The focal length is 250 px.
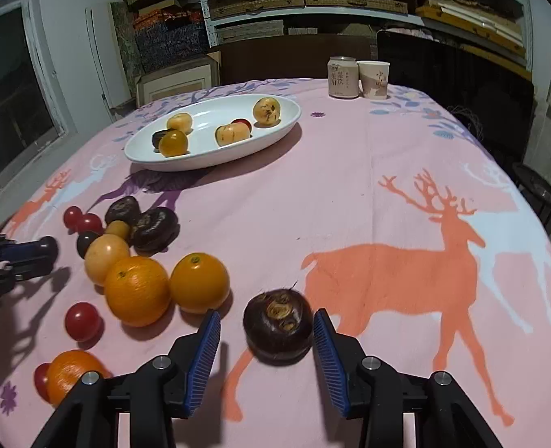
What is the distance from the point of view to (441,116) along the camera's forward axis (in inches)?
14.50

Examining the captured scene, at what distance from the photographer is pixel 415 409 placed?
56mm

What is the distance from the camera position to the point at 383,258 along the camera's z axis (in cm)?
16.6

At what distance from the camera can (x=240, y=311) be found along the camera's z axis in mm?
148

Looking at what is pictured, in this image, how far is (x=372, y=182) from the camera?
9.15 inches

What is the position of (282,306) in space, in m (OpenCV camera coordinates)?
(0.004, 0.043, 0.126)

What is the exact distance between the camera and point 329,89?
1.591 feet

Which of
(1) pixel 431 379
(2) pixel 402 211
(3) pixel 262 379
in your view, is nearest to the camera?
(1) pixel 431 379

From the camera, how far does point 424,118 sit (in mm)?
359

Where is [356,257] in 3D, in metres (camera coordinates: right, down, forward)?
(0.057, 0.023, 0.169)

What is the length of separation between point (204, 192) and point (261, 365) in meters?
0.18

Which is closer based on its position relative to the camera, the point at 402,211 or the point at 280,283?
the point at 280,283

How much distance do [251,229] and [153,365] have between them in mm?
143

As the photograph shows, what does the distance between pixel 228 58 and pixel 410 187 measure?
1.42 metres

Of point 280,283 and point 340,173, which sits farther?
point 340,173

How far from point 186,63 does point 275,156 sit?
1419mm

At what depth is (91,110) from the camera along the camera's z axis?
1138mm
